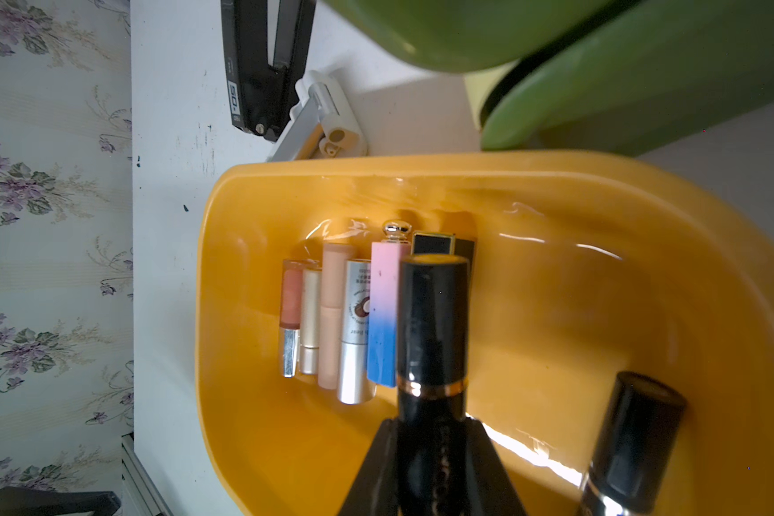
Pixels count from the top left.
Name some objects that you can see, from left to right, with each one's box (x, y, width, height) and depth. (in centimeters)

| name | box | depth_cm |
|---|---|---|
| black stapler | [221, 0, 94, 142] | 20.9 |
| pink lip gloss tube | [279, 259, 37, 119] | 20.2 |
| cream lipstick tube | [299, 266, 23, 109] | 19.3 |
| beige lip gloss tube | [317, 243, 39, 147] | 17.5 |
| cream lipstick tube | [337, 259, 38, 145] | 16.7 |
| pink lip gloss tube | [367, 220, 44, 167] | 15.1 |

